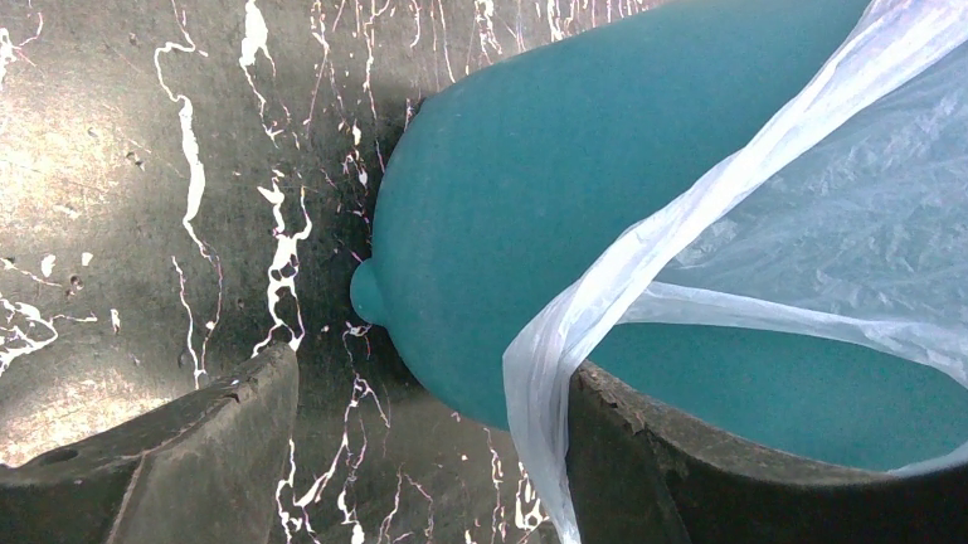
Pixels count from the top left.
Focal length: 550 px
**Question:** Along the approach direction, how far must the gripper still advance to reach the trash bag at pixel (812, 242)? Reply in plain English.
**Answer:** In the pointing direction, the distance still to close between the jaws and the trash bag at pixel (812, 242) is 1.2 in.

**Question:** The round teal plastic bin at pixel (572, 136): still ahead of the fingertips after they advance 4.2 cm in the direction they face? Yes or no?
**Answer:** yes

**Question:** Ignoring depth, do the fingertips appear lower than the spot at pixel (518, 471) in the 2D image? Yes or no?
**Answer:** No.

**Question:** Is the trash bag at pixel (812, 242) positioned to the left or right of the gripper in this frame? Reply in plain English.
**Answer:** Aligning the TCP with the trash bag at pixel (812, 242) requires a shift to the right.

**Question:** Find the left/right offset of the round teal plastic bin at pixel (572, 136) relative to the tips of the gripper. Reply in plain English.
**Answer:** Relative to the jaws, the side-to-side position of the round teal plastic bin at pixel (572, 136) is 2.1 in right.

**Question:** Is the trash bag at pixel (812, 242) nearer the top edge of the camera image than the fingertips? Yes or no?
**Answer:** Yes.

